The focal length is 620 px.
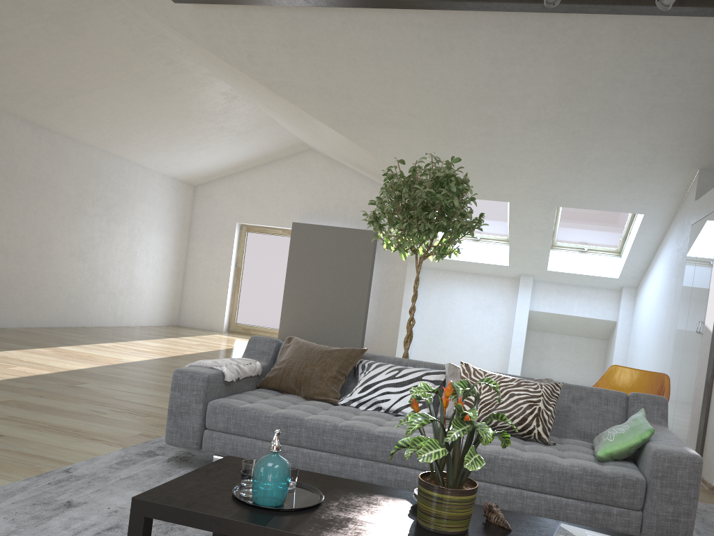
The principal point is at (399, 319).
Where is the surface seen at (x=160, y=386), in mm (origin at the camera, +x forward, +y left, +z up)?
(5530, 2143, -597)

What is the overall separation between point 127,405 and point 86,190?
20.1 feet

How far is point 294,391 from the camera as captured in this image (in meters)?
3.56

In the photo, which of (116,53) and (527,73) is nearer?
(527,73)

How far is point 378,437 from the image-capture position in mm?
2903

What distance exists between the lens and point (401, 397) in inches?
133

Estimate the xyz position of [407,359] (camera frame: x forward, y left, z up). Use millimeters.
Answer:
(3758, -47, -241)

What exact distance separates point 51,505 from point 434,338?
26.4 feet

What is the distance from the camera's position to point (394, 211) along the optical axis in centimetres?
392

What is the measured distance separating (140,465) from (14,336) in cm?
559

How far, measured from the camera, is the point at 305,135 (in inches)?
390

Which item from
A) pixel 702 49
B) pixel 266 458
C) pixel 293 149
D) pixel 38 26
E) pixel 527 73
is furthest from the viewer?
pixel 293 149

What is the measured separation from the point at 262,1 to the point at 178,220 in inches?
281

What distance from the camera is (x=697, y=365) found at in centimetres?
563

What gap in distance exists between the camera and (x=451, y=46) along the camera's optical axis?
5.72 m

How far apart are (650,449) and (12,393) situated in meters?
4.28

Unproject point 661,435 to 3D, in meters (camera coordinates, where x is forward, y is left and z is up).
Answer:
(2.99, -1.26, -0.56)

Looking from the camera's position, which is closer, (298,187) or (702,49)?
(702,49)

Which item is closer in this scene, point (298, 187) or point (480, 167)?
point (480, 167)

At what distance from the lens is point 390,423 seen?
312cm

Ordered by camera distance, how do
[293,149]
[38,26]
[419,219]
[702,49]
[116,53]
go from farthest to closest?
[293,149]
[116,53]
[38,26]
[702,49]
[419,219]

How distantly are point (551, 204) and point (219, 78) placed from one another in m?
4.71

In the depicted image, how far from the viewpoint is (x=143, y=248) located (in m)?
10.9
